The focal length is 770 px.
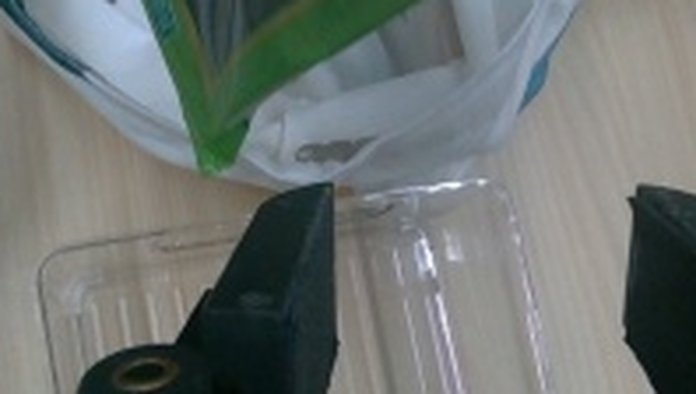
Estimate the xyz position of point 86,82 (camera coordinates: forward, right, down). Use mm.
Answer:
(237, -78, -34)

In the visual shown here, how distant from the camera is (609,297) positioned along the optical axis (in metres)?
0.357

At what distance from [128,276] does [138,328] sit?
21 millimetres

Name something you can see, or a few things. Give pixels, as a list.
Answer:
- white cloth bag (79, 54)
- clear plastic tray (430, 371)

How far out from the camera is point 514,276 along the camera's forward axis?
347 mm

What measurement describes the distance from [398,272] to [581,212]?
0.321 ft

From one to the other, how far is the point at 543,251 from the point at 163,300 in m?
0.170

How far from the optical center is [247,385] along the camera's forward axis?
0.073 metres

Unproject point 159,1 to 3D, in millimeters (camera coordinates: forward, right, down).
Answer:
(200, -47, -50)

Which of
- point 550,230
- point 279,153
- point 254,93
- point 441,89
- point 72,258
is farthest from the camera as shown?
point 550,230

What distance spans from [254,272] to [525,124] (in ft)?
0.997

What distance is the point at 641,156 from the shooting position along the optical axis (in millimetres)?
376

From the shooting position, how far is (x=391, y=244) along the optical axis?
33.6 cm

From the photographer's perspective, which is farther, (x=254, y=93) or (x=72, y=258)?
(x=72, y=258)

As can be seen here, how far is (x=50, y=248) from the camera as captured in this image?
30.4 cm

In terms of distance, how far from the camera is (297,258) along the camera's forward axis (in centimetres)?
8.1

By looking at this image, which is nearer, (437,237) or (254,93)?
(254,93)

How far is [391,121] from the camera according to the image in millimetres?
267
